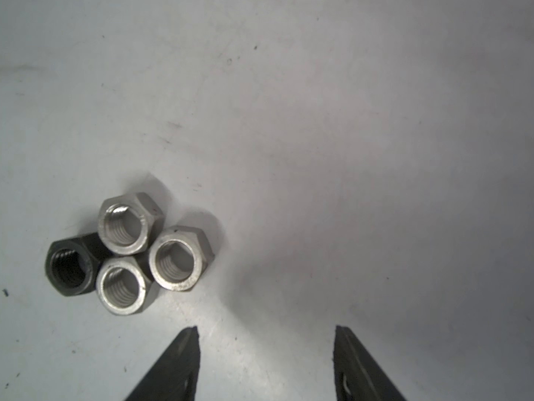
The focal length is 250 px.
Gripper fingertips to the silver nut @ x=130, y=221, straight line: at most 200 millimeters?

Yes.

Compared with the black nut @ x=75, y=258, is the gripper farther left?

No.

